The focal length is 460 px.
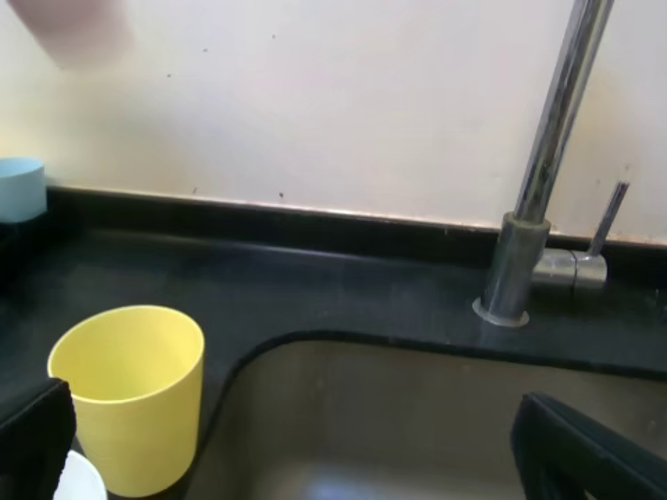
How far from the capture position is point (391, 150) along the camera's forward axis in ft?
1.605

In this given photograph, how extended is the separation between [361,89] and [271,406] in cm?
31.9

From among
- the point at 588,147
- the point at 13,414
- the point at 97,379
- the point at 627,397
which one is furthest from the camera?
the point at 588,147

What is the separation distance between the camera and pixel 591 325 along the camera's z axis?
418 millimetres

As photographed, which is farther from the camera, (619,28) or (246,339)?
(619,28)

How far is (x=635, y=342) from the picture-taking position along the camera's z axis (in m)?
0.400

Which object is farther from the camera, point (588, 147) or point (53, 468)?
point (588, 147)

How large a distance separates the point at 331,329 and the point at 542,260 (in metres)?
0.192

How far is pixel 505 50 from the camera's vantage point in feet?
1.452

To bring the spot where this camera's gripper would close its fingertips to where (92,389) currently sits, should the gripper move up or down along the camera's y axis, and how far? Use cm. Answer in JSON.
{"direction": "down", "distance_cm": 4.5}

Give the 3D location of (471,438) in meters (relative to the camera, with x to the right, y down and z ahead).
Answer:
(0.091, 0.125, 0.308)

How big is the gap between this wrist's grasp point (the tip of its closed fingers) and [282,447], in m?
0.210

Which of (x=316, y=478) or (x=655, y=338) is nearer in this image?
(x=316, y=478)

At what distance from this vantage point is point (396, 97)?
1.533 ft

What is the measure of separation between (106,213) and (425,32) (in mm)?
394

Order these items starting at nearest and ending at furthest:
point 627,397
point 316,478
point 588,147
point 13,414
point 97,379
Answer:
point 13,414
point 97,379
point 316,478
point 627,397
point 588,147

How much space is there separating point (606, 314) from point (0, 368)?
1.670ft

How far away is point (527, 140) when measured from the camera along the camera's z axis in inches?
18.73

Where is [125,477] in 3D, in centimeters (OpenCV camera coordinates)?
(-10.6, 11.6, 22.2)

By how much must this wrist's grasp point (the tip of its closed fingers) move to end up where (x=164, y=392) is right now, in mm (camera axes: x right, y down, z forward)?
(-72, 35, 108)

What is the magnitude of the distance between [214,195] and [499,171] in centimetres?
31.3

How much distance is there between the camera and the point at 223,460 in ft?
0.889

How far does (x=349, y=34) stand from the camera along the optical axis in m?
0.444

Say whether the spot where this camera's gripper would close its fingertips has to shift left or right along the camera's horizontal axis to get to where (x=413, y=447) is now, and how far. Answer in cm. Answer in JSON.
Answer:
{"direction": "right", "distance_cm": 5.9}

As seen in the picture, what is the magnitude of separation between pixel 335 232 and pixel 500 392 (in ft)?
0.768

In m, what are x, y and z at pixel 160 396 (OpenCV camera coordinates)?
(-0.081, 0.069, 0.206)

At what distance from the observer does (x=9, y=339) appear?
1.106ft
